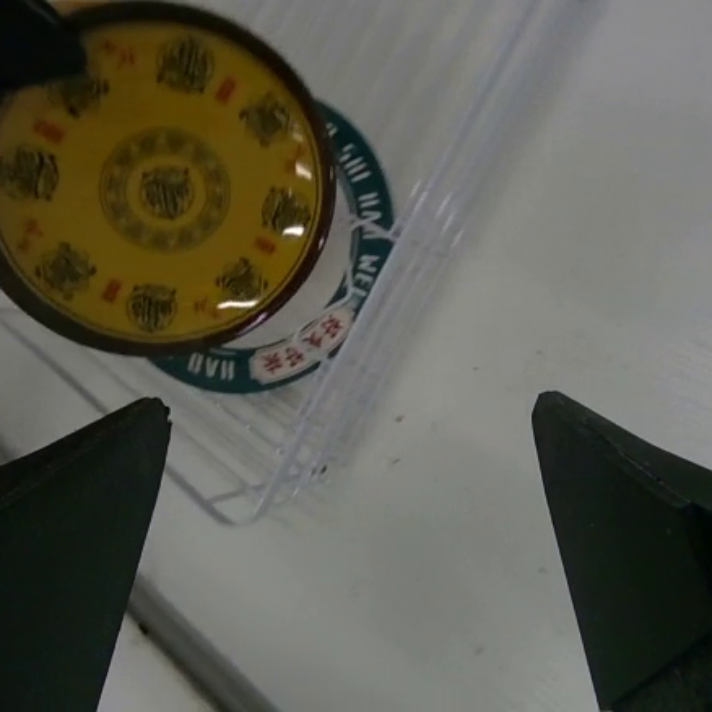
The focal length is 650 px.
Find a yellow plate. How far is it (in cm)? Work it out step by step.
Position in the image: (147, 195)
Endpoints: (22, 309), (280, 59)
Apparent size = √((280 − 22)² + (309 − 59)²) = 359 px
True size ≈ 14.8 cm
Distance from the camera = focal length × true size / apparent size = 650 × 14.8 / 359 = 26.8 cm
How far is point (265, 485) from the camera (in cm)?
45.1
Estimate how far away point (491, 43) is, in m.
0.436
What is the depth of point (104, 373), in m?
0.541
